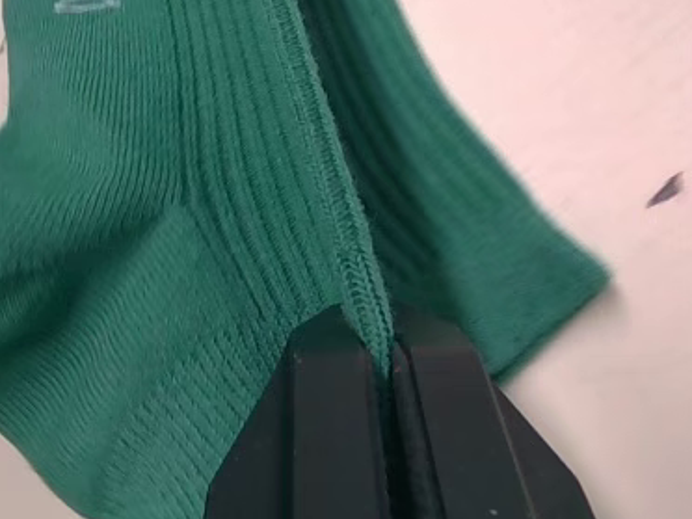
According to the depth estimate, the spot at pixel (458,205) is 5 inches from the camera.
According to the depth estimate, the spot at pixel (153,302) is 5 inches from the camera.
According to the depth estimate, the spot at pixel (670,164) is 5 inches from the camera.
